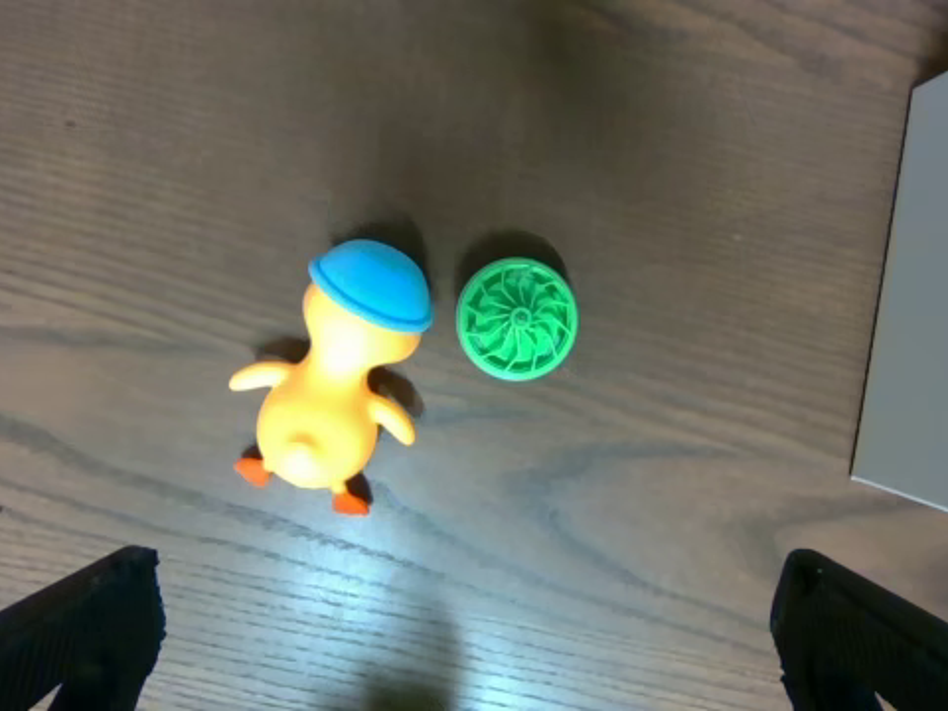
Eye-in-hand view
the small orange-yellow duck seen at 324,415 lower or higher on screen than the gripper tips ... Higher.
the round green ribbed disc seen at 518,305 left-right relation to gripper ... Right.
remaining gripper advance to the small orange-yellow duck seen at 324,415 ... 0.147m.
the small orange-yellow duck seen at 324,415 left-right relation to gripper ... Left.
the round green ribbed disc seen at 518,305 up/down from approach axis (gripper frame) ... 0.027m down.
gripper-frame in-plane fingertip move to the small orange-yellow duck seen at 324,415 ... 0.052m left / 0.060m down.
